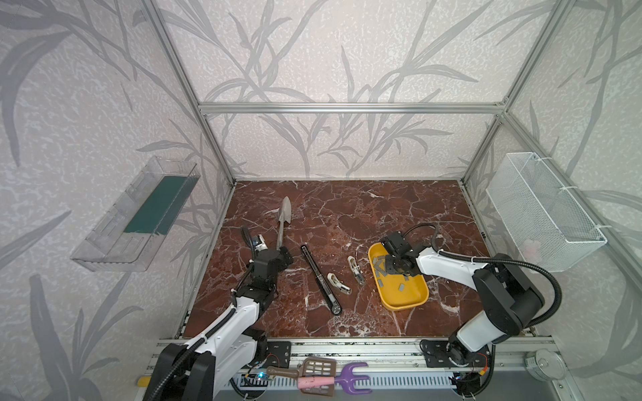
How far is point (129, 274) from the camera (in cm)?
68.1
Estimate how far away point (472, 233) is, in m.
1.049
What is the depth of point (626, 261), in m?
0.560
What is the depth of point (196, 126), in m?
0.980
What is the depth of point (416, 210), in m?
1.125
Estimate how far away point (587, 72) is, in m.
0.676
